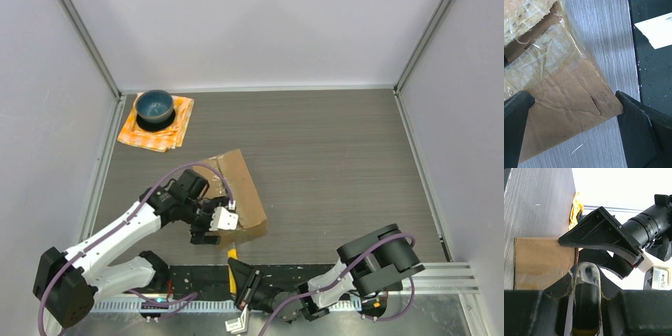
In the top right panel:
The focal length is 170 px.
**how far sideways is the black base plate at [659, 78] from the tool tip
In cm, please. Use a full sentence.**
The lateral move that lines the hand up with the black base plate at [659, 78] is 11.7cm to the right.

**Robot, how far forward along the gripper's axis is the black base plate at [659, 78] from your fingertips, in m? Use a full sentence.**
The fingertips would come level with the black base plate at [659, 78] after a forward move of 0.056m.

